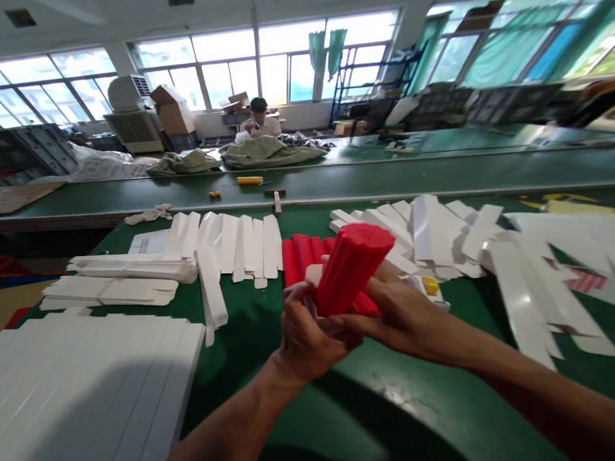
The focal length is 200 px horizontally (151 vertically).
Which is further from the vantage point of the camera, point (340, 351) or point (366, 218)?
point (366, 218)

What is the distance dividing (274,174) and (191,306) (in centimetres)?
122.6

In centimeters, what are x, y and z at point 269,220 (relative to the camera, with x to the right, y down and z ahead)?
(-16.5, -5.9, 85.3)

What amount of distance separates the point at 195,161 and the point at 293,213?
0.995 meters

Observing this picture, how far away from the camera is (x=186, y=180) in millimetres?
1381

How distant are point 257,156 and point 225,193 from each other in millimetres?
539

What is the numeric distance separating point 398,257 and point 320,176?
113.3 cm

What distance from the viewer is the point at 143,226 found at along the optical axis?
2.602ft

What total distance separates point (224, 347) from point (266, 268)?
0.951 feet

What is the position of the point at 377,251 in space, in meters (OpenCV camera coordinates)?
(0.046, 0.019, 0.154)

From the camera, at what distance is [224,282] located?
1.936ft

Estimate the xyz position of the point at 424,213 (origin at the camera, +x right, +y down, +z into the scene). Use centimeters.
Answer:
(37.8, -7.7, 78.6)

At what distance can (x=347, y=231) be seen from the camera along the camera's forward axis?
0.528 feet

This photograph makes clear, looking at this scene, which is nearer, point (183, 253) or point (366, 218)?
point (183, 253)

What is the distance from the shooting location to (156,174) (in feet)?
4.325

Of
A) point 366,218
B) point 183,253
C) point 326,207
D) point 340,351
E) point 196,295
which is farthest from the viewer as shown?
point 326,207

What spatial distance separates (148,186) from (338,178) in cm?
149.4

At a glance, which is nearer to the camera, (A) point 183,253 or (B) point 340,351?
(B) point 340,351

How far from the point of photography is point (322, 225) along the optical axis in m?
0.887

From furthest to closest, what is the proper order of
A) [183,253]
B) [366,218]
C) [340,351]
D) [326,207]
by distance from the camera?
[326,207], [366,218], [183,253], [340,351]

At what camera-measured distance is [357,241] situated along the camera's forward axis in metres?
0.152

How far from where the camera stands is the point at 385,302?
213 millimetres

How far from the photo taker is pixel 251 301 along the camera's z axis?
555mm
